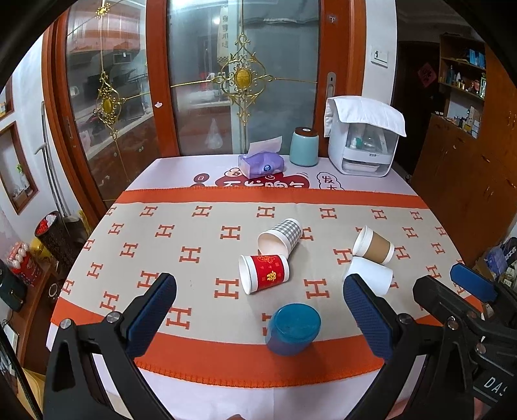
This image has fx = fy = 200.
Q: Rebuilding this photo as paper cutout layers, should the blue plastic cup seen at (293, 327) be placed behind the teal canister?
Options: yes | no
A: no
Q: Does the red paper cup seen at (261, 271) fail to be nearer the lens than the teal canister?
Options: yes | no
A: no
